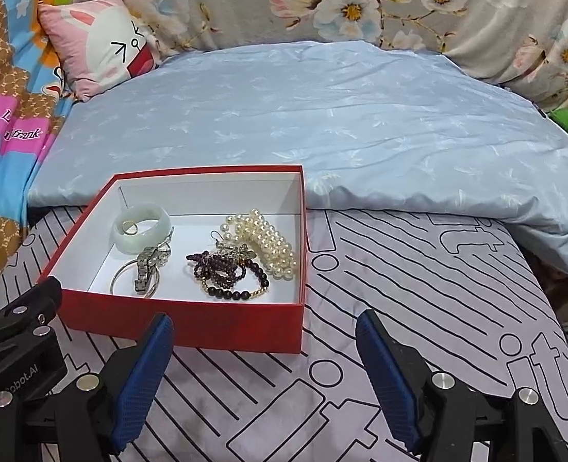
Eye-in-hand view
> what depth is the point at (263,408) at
The point at (263,408) lies at roughly 207mm from the camera.
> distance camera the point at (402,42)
The camera sees the point at (402,42) at a depth of 898mm.
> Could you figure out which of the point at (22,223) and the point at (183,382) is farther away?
Depth comparison of the point at (22,223) and the point at (183,382): the farther is the point at (22,223).
